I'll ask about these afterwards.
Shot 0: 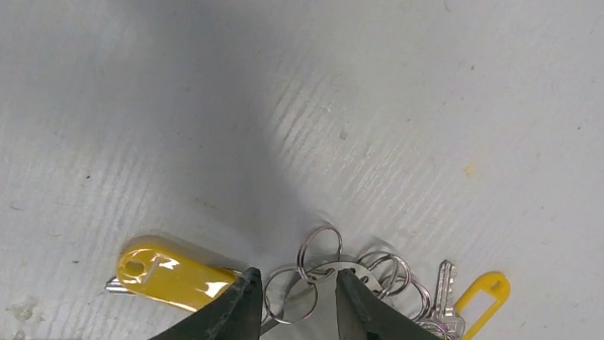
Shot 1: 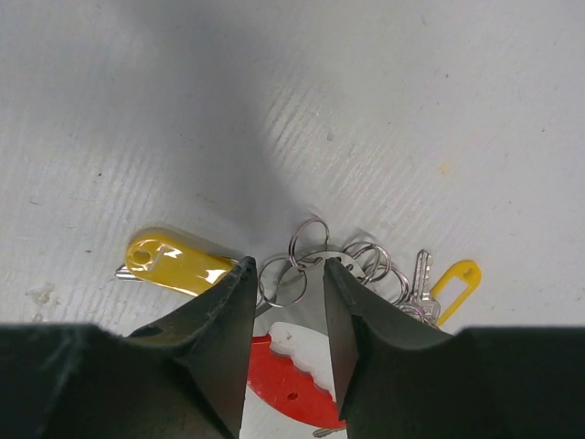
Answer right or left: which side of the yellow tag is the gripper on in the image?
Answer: left
